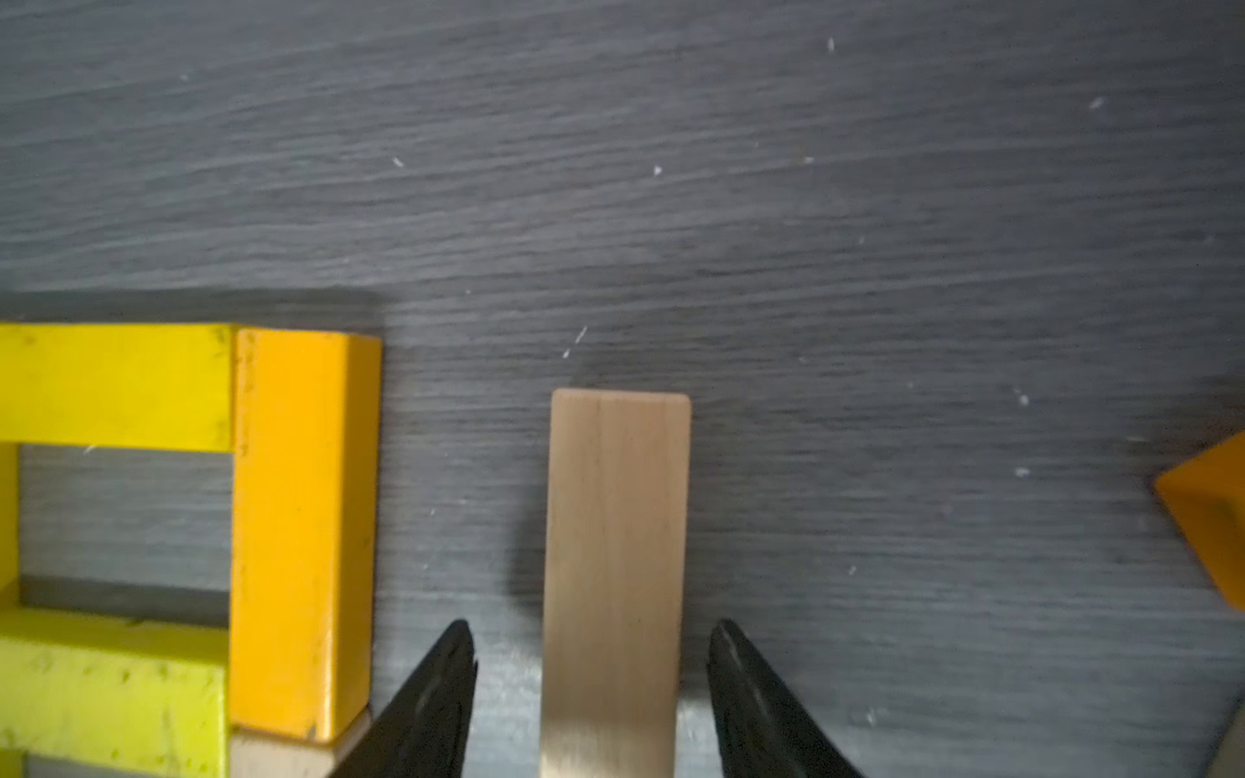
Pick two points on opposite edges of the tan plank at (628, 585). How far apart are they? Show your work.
Actual span ~ 2.9 cm
Edges: (544, 582), (682, 588)
Span in pixels = sqrt((682 - 544)**2 + (588 - 582)**2) = 138 px
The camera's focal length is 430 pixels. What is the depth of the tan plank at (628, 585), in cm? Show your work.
Depth = focal length * actual span / span in pixels = 430 * 2.9 / 138 = 9.0 cm
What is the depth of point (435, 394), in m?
0.111
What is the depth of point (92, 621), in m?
0.127
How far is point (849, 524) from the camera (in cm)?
9.6
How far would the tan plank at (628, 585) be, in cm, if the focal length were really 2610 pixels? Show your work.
Depth = focal length * actual span / span in pixels = 2610 * 2.9 / 138 = 54.8 cm
